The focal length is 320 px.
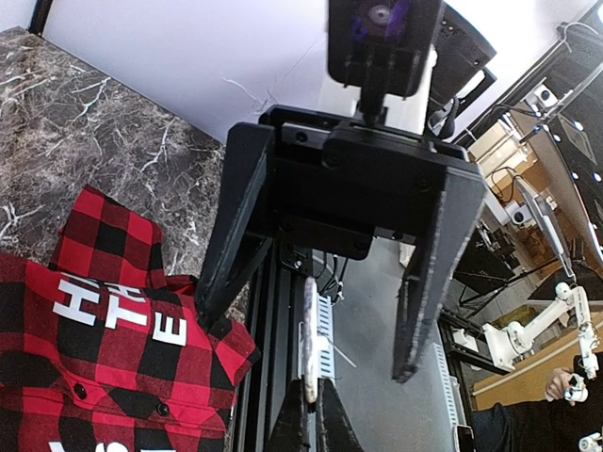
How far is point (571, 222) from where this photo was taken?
3845 millimetres

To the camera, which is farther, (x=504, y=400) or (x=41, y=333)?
(x=504, y=400)

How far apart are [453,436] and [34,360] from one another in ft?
2.370

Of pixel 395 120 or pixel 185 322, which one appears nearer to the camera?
pixel 395 120

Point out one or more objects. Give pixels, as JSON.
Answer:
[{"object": "brooch", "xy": [312, 339]}]

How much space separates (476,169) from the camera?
119 mm

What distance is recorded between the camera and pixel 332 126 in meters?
0.149

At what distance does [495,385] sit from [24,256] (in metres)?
2.904

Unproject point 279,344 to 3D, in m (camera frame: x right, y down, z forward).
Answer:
(-0.024, 0.169, 0.437)

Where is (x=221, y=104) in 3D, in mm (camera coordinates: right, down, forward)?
(-162, -259, 657)

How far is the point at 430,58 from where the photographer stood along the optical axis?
95 millimetres

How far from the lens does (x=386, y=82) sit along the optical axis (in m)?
0.108

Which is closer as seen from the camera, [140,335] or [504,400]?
[140,335]

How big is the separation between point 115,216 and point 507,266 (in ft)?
12.777

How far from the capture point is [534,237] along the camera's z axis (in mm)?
4304

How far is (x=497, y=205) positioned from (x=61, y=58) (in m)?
1.017

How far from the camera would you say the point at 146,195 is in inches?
17.58

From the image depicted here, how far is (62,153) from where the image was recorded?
0.379 meters
